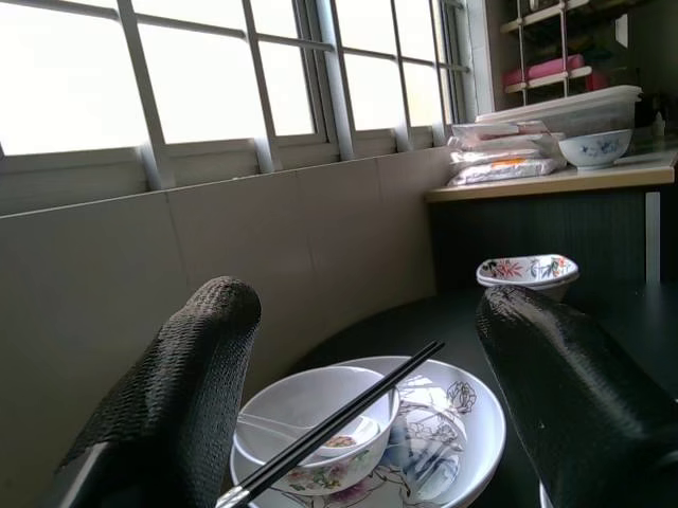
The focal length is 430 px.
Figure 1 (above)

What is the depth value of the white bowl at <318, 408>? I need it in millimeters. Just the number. 391
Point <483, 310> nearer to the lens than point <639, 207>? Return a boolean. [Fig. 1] true
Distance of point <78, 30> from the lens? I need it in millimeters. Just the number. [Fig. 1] 465
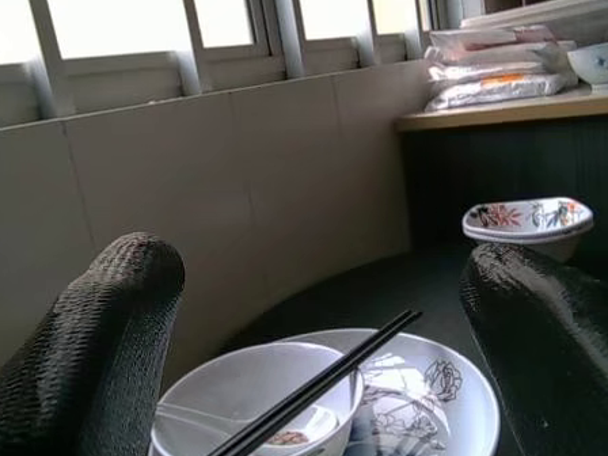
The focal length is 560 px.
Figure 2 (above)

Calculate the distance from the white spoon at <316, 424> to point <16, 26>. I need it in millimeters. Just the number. 431
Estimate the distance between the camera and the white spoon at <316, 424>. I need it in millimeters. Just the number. 363
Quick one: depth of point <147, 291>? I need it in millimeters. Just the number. 83
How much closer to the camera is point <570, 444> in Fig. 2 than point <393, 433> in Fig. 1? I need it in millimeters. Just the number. 300
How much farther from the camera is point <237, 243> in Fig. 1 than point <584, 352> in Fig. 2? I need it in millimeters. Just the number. 452
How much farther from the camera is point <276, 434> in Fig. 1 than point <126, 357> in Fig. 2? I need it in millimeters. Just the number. 280
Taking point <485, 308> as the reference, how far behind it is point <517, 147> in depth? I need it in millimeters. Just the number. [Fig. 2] 690
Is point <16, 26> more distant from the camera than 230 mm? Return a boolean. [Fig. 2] true
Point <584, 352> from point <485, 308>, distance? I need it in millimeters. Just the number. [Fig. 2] 26
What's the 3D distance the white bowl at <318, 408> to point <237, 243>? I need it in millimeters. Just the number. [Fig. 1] 227
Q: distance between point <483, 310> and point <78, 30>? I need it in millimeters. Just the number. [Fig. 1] 547
